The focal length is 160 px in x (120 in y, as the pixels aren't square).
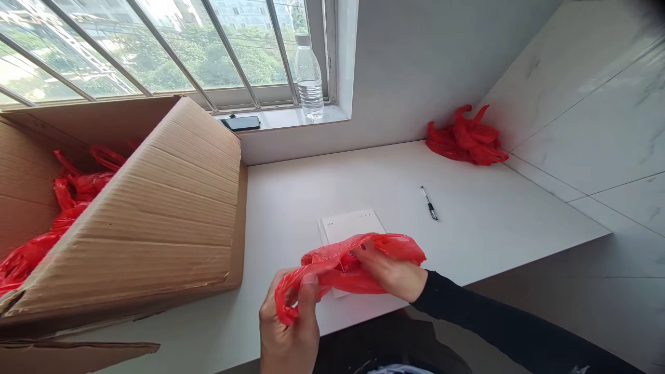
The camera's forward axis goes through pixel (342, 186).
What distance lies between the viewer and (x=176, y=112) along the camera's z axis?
11.50 inches

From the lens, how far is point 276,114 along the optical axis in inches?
22.88

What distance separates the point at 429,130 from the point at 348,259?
2.205 feet

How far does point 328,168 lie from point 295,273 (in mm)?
462

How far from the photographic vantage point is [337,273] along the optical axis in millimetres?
269

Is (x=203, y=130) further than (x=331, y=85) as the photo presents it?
No

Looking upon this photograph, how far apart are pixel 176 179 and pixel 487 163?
2.737 feet

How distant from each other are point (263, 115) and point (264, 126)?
0.157ft

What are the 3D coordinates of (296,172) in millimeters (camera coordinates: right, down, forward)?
(-162, -64, 576)

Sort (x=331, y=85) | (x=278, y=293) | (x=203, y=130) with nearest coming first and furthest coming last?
1. (x=278, y=293)
2. (x=203, y=130)
3. (x=331, y=85)

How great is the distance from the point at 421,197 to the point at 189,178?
0.538 m

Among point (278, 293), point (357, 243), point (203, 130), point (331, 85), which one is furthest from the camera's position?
point (331, 85)

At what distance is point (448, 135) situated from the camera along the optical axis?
0.653 meters

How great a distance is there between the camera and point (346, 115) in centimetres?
54.6

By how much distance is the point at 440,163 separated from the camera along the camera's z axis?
612 mm

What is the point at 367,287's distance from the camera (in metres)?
0.258

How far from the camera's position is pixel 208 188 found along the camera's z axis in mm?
274

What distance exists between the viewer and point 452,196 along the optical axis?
499 millimetres

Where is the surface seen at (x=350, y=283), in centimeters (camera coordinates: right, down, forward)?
(1.2, 20.2, 25.7)

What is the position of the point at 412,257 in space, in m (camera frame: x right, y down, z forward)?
(0.111, 0.149, 0.261)

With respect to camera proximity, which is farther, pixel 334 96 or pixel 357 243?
pixel 334 96

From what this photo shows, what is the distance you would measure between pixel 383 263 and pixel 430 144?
0.649m

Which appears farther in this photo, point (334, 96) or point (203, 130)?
point (334, 96)
